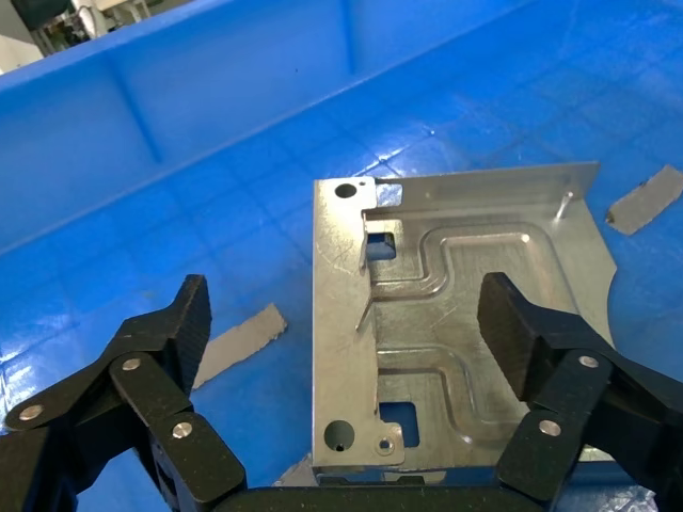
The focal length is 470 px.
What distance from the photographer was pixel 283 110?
34.0 cm

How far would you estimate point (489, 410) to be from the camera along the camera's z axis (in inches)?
7.40

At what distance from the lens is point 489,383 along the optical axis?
19.6 centimetres

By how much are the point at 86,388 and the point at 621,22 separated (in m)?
0.459

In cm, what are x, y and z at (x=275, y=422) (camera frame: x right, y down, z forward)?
(-2.9, 7.3, 20.0)

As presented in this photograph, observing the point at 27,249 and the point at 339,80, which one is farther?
the point at 339,80

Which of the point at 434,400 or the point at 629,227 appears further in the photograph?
the point at 629,227

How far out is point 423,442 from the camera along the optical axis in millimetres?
181

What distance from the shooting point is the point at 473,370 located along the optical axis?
20.0cm

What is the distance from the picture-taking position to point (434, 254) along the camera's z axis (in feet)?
0.791

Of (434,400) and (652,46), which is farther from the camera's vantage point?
(652,46)

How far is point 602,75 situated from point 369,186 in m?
0.223

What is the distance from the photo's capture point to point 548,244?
0.242m

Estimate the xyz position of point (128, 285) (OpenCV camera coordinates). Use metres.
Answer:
(-0.122, 0.017, 0.258)

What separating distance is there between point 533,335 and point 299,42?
261 mm

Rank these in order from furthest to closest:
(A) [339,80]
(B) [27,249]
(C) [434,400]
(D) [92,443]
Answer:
(A) [339,80]
(B) [27,249]
(C) [434,400]
(D) [92,443]

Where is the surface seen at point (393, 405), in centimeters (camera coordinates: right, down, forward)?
(2.1, 6.3, 19.5)

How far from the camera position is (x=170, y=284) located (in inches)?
10.09

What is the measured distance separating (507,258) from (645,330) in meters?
0.066

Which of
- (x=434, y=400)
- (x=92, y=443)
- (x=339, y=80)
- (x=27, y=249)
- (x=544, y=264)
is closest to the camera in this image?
(x=92, y=443)

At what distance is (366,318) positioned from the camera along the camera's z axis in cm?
19.2

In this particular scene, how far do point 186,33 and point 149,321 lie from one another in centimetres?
20.8

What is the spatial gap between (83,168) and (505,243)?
254 mm
